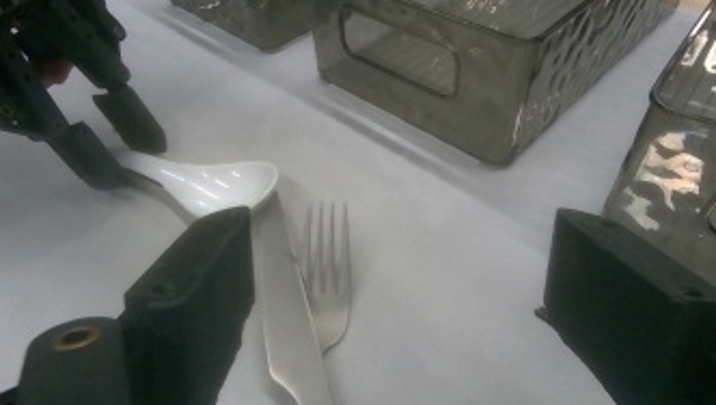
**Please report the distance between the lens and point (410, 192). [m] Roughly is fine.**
0.25

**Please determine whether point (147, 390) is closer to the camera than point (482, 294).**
Yes.

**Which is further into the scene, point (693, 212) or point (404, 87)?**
point (404, 87)

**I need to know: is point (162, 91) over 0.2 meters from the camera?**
Yes.

